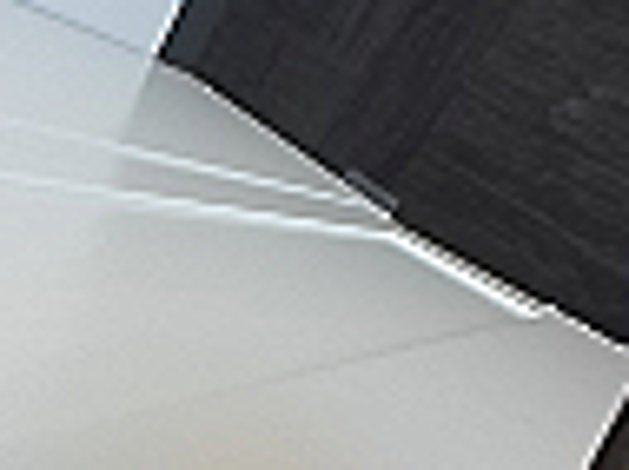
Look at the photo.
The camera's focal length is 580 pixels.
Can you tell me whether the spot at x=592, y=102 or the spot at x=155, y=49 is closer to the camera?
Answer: the spot at x=592, y=102
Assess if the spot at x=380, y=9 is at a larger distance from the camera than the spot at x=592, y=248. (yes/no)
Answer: yes
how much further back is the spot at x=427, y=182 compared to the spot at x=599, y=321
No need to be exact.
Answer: 127mm
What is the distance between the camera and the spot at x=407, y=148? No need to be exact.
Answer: 949mm
